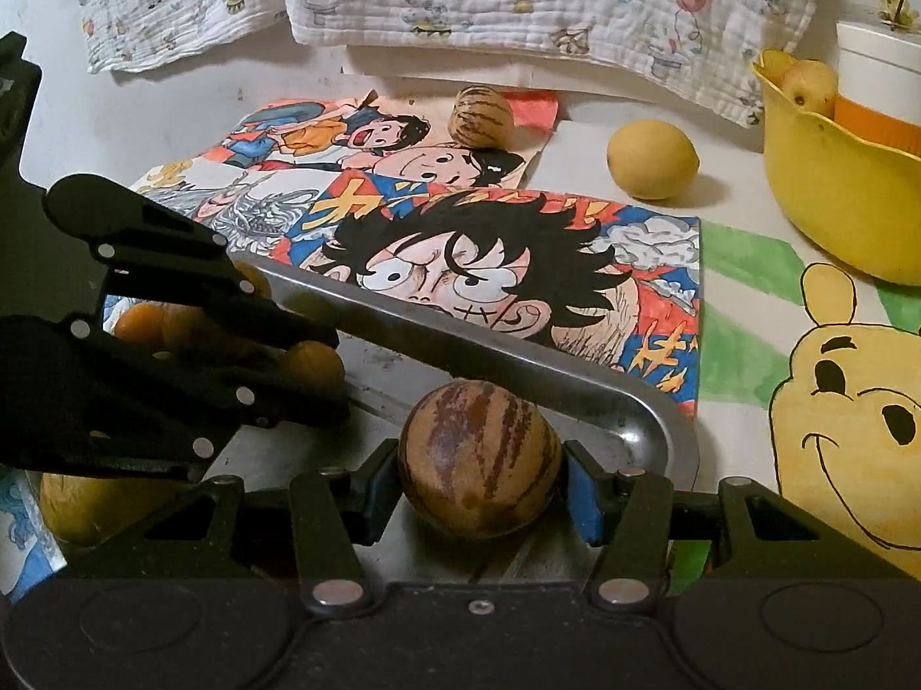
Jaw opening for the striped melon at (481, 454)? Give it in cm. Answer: 4.3 centimeters.
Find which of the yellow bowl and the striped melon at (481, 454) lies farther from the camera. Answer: The yellow bowl.
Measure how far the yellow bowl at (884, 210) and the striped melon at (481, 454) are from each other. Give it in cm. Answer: 24.8 centimeters.
